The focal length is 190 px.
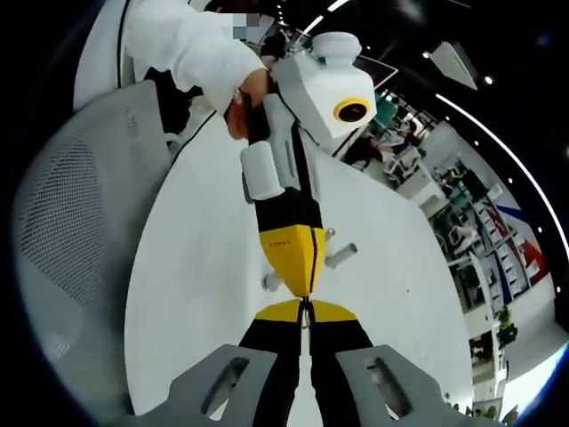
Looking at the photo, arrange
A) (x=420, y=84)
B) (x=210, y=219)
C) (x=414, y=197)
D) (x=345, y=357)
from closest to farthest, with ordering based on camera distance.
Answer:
(x=345, y=357), (x=210, y=219), (x=420, y=84), (x=414, y=197)

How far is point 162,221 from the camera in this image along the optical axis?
0.735 ft

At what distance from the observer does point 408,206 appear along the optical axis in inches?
32.77

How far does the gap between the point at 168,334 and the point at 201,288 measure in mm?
76

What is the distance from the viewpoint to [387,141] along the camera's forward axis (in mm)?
2091

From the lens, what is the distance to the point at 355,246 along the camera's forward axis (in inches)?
11.88

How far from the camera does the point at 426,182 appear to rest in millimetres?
2677

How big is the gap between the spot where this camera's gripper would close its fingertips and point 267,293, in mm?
138

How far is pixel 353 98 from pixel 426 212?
399.6 cm

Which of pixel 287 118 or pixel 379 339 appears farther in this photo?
pixel 379 339

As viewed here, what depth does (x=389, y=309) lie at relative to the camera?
349 mm

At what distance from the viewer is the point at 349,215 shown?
18.72 inches

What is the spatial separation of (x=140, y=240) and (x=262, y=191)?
0.718ft

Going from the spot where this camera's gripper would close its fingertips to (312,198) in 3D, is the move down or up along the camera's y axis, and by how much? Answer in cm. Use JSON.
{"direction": "up", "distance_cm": 7.6}

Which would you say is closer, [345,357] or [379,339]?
[345,357]

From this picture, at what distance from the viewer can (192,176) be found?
296 mm

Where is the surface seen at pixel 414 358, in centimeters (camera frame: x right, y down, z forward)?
(28.9, 33.8, 29.2)

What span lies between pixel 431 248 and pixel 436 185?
2.938 meters

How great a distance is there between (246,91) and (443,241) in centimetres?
429.4

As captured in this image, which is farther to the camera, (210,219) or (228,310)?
(210,219)

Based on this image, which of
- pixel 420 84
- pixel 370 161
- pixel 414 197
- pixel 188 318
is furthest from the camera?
pixel 414 197

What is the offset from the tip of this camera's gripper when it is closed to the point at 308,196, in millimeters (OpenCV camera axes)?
(6, -78, 16)

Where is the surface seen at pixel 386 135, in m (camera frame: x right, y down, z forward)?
(1.166, -1.058, 2.061)

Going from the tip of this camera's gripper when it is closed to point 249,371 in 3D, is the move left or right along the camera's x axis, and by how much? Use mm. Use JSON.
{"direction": "left", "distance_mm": 18}

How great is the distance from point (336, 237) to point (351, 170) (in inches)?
14.52

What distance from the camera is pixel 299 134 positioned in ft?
0.474

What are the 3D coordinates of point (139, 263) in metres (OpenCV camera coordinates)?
(-0.198, 0.058, 0.174)
